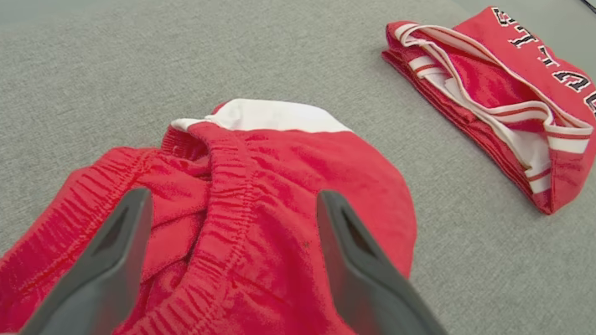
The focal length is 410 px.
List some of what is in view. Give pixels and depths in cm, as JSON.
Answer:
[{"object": "elastic waistband", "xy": [218, 226], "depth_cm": 14.9}]

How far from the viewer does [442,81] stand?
0.36m

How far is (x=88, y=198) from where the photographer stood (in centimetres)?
13.8

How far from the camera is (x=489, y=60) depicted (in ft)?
1.21

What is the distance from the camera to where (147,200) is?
3.71 inches

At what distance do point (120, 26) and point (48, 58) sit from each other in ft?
0.21

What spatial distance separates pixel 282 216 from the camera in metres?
0.16

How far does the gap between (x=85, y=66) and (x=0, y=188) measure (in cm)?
10.7

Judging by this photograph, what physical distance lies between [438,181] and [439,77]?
0.10 m

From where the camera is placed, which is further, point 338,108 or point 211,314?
point 338,108

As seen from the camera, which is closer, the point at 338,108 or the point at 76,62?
the point at 76,62

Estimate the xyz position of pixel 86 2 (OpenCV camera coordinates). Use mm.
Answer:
(-324, -259, 588)

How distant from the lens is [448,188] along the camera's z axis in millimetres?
309

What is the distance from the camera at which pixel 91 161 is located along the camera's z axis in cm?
21.2

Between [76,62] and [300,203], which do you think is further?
[76,62]

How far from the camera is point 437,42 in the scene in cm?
36.1

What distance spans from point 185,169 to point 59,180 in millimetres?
87

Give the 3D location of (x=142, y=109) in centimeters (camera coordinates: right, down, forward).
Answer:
(-9.8, -3.8, 24.9)
